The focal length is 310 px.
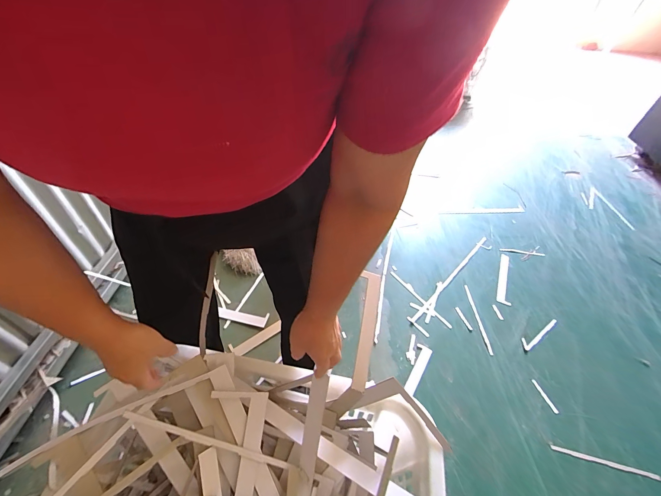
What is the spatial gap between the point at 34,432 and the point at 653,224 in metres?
2.402

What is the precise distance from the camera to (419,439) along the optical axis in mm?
525

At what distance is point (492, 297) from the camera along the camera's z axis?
121.1cm

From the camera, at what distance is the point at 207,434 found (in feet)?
1.669

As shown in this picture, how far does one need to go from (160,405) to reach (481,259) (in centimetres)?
128.1

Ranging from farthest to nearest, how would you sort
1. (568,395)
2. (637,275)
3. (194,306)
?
(637,275) → (568,395) → (194,306)

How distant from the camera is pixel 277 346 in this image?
3.355 feet

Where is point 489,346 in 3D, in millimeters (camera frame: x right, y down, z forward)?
(549, 341, 1057)

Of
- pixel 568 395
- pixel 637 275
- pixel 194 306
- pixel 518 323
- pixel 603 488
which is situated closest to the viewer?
pixel 194 306

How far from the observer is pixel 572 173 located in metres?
1.836

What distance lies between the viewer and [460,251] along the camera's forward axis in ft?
4.631

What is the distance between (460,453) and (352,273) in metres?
0.786

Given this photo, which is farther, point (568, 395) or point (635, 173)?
point (635, 173)

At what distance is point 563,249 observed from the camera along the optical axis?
1.380 metres

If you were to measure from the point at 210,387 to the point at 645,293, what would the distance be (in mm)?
1569

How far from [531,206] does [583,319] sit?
69.9 centimetres

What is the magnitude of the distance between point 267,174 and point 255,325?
93.4 cm

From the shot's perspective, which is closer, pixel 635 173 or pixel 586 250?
pixel 586 250

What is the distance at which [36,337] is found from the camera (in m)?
0.787

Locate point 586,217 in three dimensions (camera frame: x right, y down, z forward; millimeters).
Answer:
(1290, -156, 1535)

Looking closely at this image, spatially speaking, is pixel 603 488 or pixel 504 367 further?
pixel 504 367

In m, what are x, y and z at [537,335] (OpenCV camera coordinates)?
(0.741, 0.314, 1.094)

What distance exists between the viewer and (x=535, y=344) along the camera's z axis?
3.469 feet
